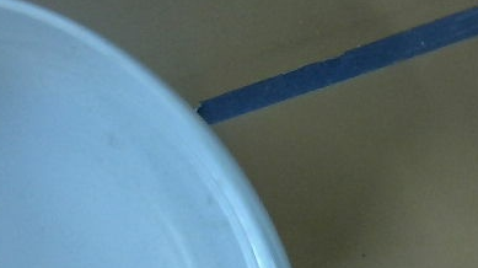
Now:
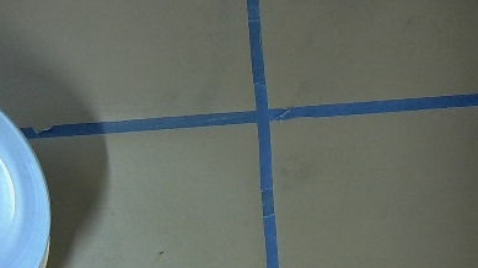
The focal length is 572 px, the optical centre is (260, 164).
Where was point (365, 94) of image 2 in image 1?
out of view
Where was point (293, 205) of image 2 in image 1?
out of view
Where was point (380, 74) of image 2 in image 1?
out of view
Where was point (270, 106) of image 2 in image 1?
out of view
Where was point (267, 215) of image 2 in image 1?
out of view
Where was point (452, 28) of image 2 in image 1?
out of view
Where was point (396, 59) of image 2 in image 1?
out of view
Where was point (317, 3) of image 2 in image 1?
out of view
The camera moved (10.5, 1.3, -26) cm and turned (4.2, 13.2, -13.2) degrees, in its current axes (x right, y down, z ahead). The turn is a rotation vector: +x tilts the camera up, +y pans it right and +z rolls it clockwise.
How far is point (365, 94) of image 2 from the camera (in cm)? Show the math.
Same point in image 1: out of view, so can't triangulate
Estimated depth ≈ 47.0 cm
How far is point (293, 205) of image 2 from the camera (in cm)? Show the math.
Same point in image 1: out of view, so can't triangulate
Estimated depth ≈ 48.0 cm
